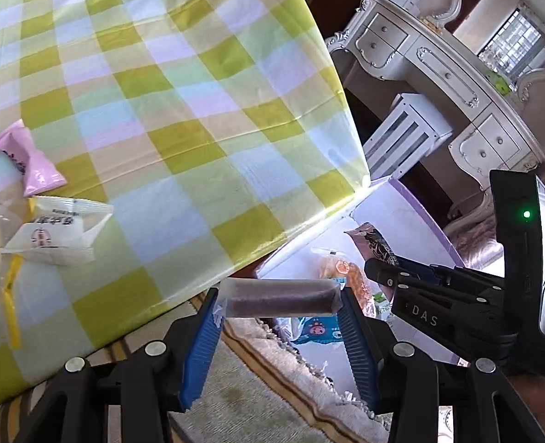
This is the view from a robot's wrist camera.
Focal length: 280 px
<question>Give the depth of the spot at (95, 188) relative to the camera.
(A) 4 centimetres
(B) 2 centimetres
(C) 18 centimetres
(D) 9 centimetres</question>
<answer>C</answer>
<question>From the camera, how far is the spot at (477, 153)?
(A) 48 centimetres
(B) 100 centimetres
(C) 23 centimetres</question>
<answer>B</answer>
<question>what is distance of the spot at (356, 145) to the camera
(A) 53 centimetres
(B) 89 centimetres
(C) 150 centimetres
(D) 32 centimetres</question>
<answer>D</answer>
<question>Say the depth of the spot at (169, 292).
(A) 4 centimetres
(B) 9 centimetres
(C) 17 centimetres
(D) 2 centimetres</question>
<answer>C</answer>
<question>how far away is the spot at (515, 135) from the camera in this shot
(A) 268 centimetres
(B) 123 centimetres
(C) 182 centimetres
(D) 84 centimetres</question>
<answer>D</answer>
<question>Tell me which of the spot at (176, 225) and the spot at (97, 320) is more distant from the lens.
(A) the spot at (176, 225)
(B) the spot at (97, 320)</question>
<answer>A</answer>
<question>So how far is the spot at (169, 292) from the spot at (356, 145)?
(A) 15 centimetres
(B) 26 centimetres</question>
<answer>B</answer>
